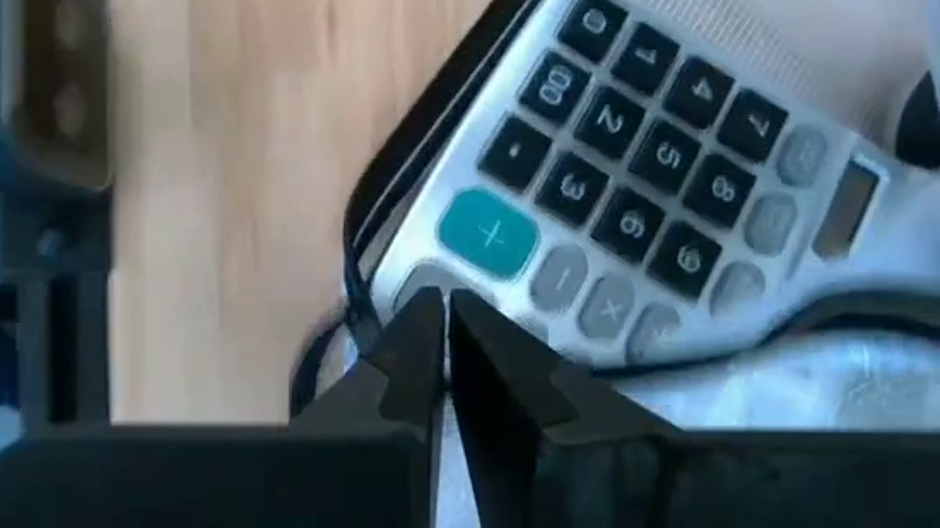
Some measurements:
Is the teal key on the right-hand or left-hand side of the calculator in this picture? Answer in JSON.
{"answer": "left"}
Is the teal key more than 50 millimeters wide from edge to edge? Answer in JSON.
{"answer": false}
